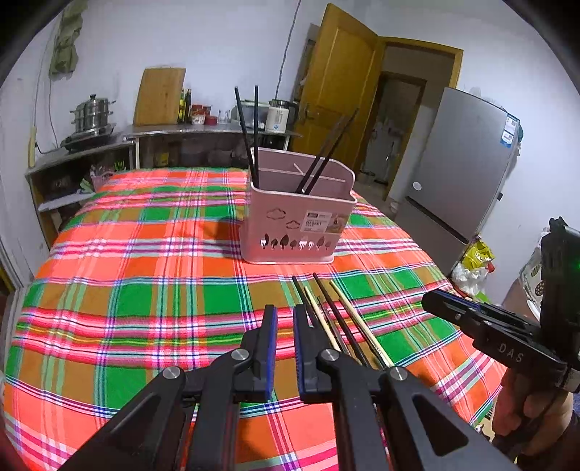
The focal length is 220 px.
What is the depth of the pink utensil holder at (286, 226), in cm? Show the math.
Real size ≈ 14.3 cm
Opposite edges: (245, 203), (348, 218)
Size in pixels = √((348 - 245)² + (218 - 203)²) = 104 px
Depth = focal length × real size / size in pixels = 220 × 14.3 / 104 = 30.2 cm
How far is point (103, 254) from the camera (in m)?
0.243
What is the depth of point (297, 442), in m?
0.142
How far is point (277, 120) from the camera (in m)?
1.307
